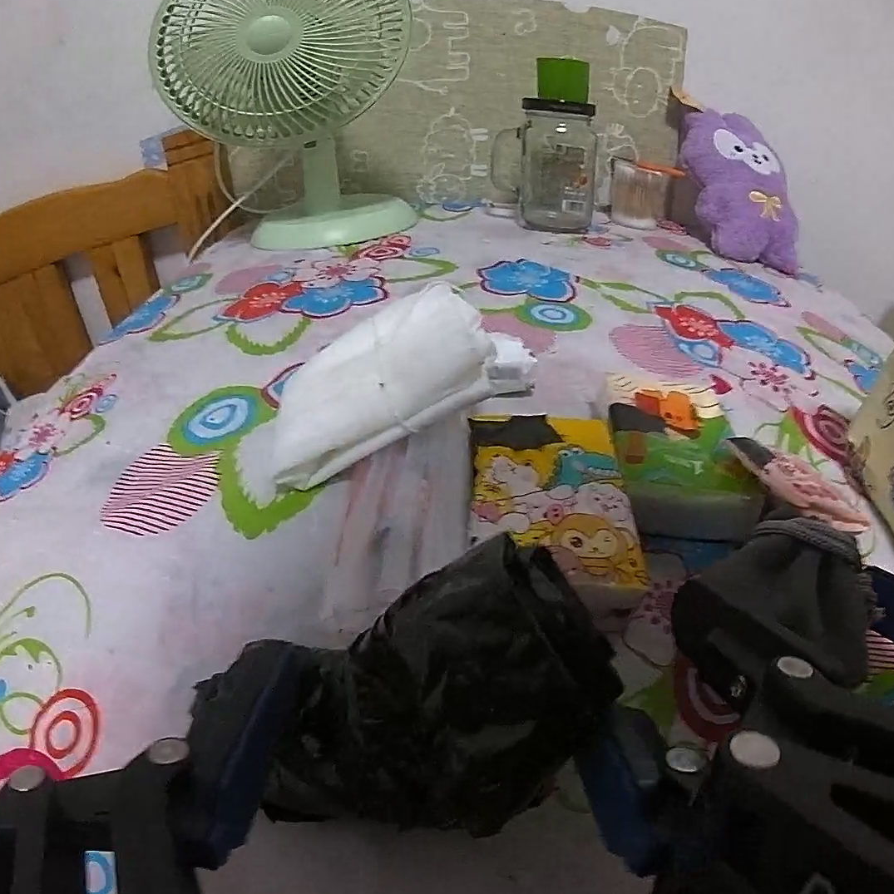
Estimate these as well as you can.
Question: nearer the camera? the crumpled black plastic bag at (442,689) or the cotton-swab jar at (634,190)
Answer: the crumpled black plastic bag

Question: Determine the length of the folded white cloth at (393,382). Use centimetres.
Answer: 8.6 cm

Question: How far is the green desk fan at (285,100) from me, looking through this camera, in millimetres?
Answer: 288 mm

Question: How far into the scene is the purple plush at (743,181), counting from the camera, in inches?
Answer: 14.7 in

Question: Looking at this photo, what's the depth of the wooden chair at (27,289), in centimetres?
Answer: 54.9 cm

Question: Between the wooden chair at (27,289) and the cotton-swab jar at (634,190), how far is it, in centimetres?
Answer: 84.5 cm

